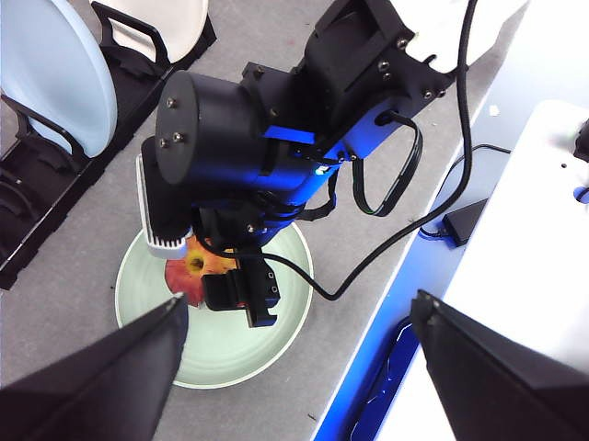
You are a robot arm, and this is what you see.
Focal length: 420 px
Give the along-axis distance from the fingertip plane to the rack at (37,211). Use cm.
32.8 cm
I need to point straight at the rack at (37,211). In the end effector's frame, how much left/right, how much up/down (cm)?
29.4 cm left, 8.2 cm down
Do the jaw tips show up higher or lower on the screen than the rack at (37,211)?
lower
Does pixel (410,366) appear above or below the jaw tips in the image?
below
